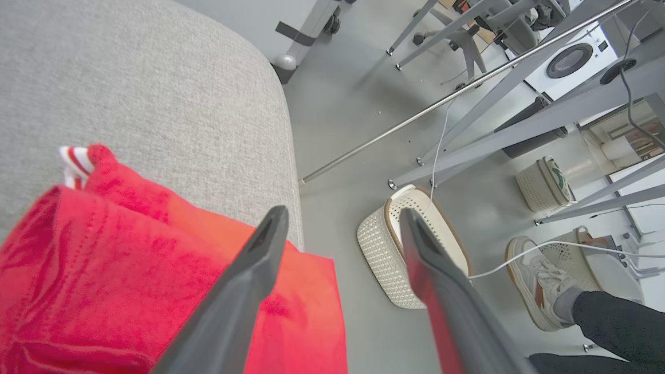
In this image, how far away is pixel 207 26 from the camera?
0.942 feet

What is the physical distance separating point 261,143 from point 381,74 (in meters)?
1.373

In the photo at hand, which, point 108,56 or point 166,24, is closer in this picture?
point 108,56

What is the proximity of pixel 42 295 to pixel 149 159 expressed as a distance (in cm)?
10.7

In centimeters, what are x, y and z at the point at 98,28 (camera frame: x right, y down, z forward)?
(-17.6, -11.9, 20.3)

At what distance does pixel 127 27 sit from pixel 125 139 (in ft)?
0.350

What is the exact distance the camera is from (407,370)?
2.457 feet

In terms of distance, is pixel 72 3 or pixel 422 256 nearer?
pixel 422 256

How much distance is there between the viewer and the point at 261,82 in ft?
1.009

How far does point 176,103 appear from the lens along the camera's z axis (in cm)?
21.9

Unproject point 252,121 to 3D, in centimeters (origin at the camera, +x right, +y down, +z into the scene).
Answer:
(-7.7, -6.3, 27.1)

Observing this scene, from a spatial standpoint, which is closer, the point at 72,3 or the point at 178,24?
the point at 72,3

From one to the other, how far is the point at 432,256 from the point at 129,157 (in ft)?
0.636

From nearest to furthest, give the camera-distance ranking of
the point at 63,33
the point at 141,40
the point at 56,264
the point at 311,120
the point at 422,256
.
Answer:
the point at 422,256 → the point at 56,264 → the point at 63,33 → the point at 141,40 → the point at 311,120

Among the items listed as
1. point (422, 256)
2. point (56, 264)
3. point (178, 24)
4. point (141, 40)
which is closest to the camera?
point (422, 256)

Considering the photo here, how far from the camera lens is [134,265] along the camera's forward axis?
0.119 meters

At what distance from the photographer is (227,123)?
247mm

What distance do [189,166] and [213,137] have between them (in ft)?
0.118

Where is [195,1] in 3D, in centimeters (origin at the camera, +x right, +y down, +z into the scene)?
(-21.5, -29.1, 43.2)

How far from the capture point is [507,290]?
1155 millimetres

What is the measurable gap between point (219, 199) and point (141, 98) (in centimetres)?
9.2

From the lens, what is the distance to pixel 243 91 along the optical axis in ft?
0.914

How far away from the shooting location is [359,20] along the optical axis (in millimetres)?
1570
